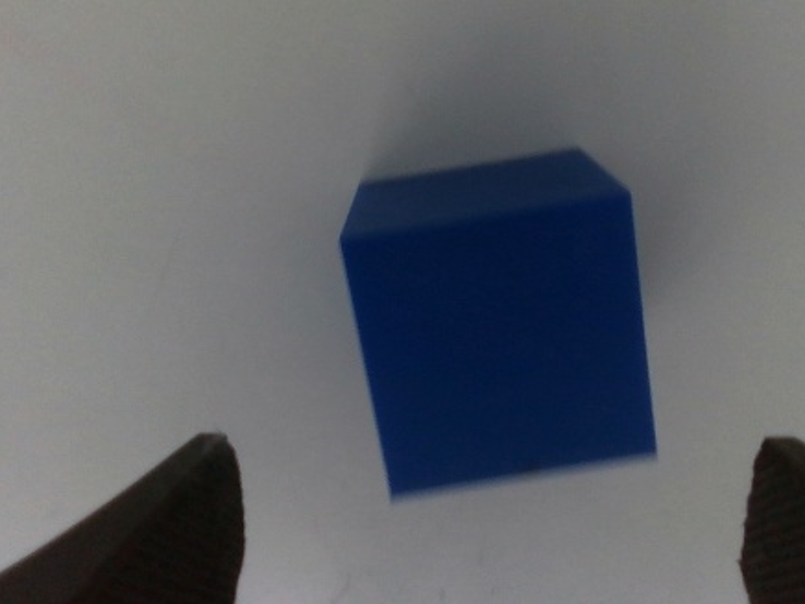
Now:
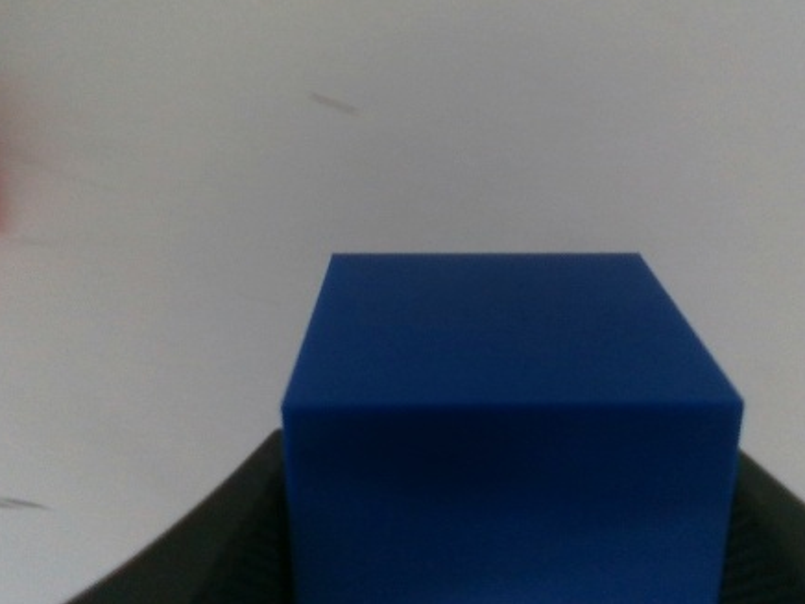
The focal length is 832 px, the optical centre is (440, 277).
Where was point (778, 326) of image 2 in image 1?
out of view
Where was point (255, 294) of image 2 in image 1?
out of view
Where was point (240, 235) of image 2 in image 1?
out of view
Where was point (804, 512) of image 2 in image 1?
on the gripper
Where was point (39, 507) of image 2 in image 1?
out of view
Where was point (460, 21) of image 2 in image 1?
out of view
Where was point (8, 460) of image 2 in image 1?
out of view
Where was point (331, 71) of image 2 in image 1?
out of view
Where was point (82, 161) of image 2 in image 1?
out of view
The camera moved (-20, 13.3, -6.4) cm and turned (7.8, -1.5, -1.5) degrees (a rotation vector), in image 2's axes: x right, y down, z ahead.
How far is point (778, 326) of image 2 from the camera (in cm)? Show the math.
Match in image 1: out of view, so can't triangulate
Depth ≈ 26.8 cm
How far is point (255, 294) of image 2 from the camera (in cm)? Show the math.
Match in image 1: out of view, so can't triangulate
Depth ≈ 26.7 cm
